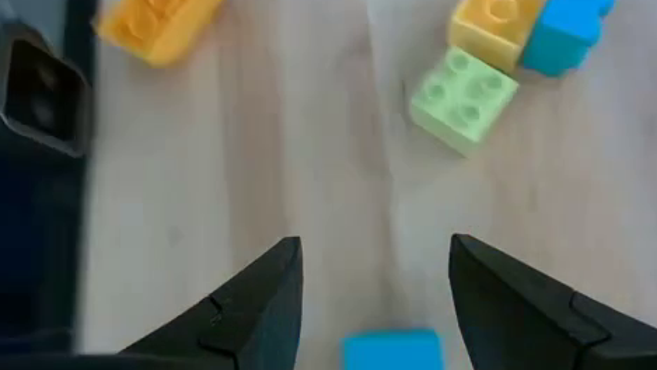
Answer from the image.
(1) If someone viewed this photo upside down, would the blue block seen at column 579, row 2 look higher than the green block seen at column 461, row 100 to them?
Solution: no
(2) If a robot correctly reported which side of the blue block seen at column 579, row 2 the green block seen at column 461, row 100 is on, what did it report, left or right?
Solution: left
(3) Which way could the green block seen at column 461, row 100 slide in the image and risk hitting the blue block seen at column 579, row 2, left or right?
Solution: right
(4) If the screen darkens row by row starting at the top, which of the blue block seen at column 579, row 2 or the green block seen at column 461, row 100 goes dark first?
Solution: the blue block
